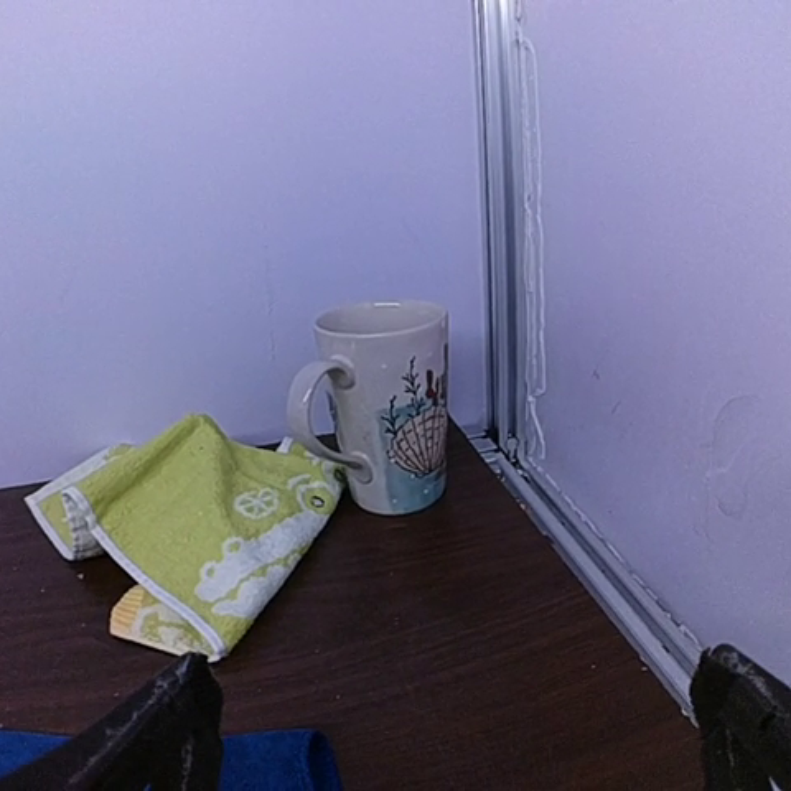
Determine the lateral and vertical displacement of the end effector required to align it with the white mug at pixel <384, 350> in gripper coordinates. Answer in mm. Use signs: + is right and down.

-42, 26

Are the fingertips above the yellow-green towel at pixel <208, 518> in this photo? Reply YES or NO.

NO

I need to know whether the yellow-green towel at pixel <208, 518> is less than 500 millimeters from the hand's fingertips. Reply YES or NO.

YES

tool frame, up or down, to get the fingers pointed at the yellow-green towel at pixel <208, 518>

down

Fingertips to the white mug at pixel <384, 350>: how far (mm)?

263

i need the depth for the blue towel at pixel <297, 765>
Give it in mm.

198

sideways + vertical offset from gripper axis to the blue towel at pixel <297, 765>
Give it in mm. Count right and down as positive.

-68, 141

